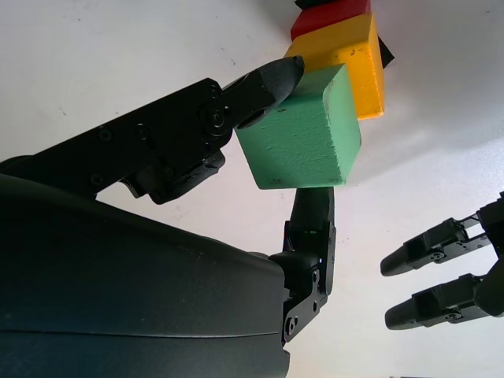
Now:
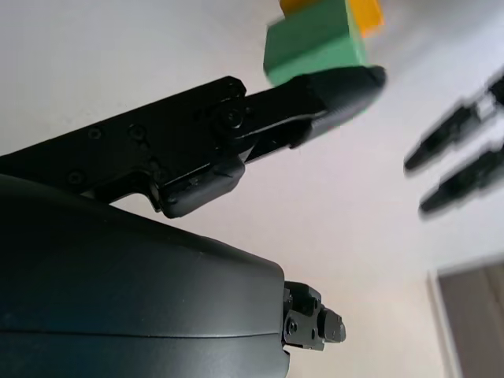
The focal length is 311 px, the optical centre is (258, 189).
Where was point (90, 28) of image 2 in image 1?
[109, 36]
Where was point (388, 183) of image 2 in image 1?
[364, 274]
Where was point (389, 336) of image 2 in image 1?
out of view
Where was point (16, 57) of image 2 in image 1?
[32, 41]
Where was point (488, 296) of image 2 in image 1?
out of view
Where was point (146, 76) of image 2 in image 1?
[149, 96]
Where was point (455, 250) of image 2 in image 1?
[419, 366]
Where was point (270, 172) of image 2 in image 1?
[247, 227]
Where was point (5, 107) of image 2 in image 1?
[7, 83]
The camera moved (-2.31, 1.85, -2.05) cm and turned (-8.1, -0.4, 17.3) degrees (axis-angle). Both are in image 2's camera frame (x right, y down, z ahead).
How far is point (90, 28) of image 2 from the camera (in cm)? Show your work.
In image 1: (109, 36)
Lens distortion: small
Corrected for the turn = (109, 36) rotated by (8.1, 0.4, -17.3) degrees = (53, 35)
Disparity in x = 53 − 90 = -37 px
Pixels from centre = 53 − 258 = -205 px
Depth = (focal length × move right − pixels from centre × move ahead) / disparity = (311 × (-2.31) − (-205) × (-2.05)) / (-37) = (-718.41 − 420.25) / (-37) = -1138.66 / (-37) = 30.8 cm
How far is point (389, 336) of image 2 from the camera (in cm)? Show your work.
In image 1: out of view, so can't triangulate
Depth ≈ 86.6 cm
